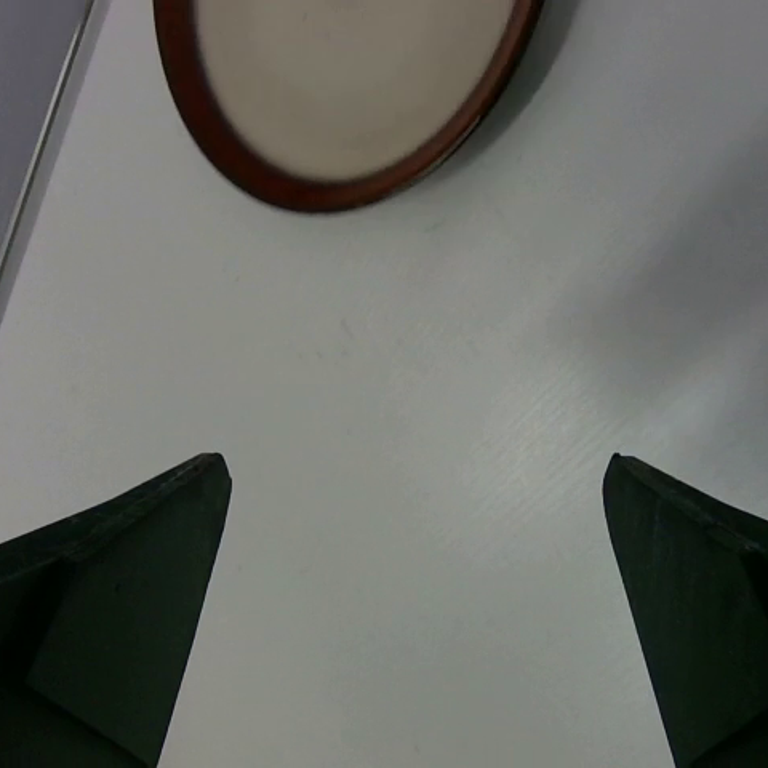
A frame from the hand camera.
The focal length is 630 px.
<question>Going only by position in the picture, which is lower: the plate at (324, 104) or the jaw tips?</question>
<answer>The jaw tips</answer>
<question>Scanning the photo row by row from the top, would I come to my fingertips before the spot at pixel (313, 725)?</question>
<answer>Yes</answer>
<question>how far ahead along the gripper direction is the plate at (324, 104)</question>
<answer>8.0 inches</answer>
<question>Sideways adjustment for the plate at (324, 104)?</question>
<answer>Left: 1.6 inches</answer>
